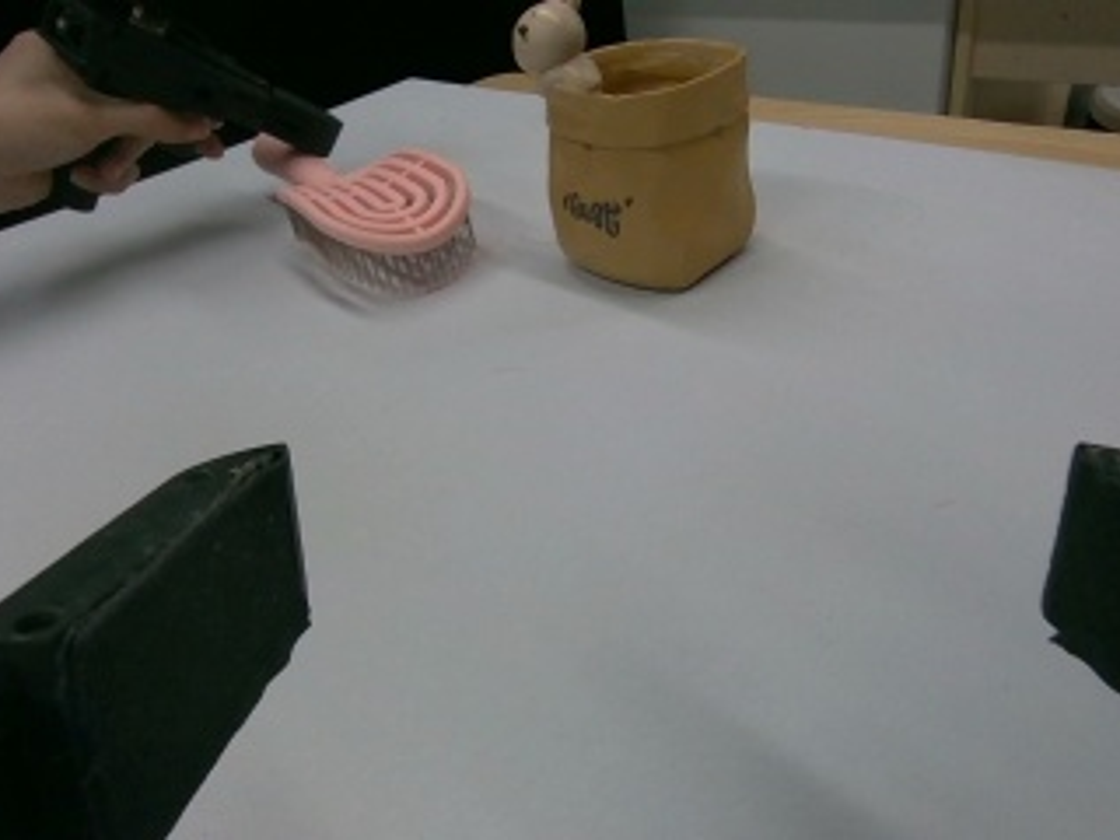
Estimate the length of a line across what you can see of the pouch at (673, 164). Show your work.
Physical span ≈ 7.7 cm
Endpoints: (549, 169), (748, 161)
Apparent span = √((748 − 549)² + (169 − 161)²) = 199 px
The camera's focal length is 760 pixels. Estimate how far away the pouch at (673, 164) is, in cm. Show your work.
Depth = focal length × physical span ÷ apparent span = 760 × 7.7 ÷ 199 = 29.4 cm
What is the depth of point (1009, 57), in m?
1.272
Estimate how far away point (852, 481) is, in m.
0.206
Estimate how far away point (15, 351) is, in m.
0.357
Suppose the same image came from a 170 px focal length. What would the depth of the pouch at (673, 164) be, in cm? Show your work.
Depth = focal length × physical span ÷ apparent span = 170 × 7.7 ÷ 199 = 6.6 cm
